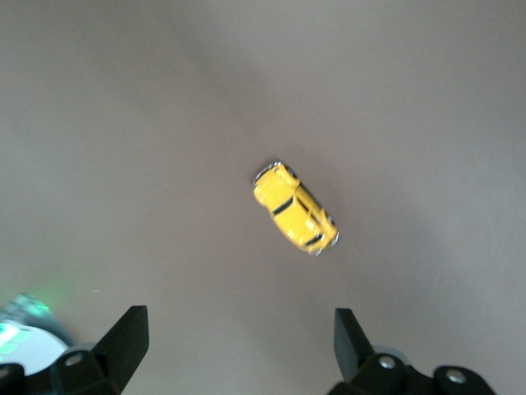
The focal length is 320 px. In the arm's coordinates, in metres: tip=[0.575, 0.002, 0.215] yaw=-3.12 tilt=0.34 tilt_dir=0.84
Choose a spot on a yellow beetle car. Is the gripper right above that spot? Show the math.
Yellow beetle car: pixel (300, 217)
Going straight down, the gripper lands at: (292, 197)
Gap right in the picture ≈ 0.010 m
Gap up in the picture ≈ -0.019 m
Picture right, in the arm's axes = (cos(yaw), sin(yaw)) = (cos(-3.12), sin(-3.12)) = (-1.000, -0.022)
Picture up, in the arm's axes = (-sin(yaw), cos(yaw)) = (0.022, -1.000)
Move = gap right × picture right + gap up × picture up = 0.010 × (-1.000, -0.022) + (-0.019) × (0.022, -1.000) = (-0.010, 0.019) m
New position = tip + move = (0.575, 0.002) + (-0.010, 0.019) = (0.565, 0.021) m
Distance to move = √((-0.010)² + 0.019²) = 0.021 m
Lined up (within 0.02 m)? 0.021 ≥ 0.02, so no
